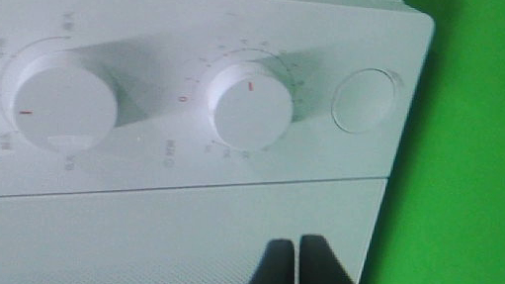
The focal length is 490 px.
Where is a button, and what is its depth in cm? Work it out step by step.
Position in the image: (366, 101)
Opposite edges: (337, 126), (388, 75)
Apparent span = sqrt((388 - 337)**2 + (126 - 75)**2) = 72 px
Actual span ~ 3.5 cm
Distance from the camera = focal length * actual span / apparent span = 490 * 3.5 / 72 = 23.8 cm
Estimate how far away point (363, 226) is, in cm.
28.4
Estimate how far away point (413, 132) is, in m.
0.275
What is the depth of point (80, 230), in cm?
23.3
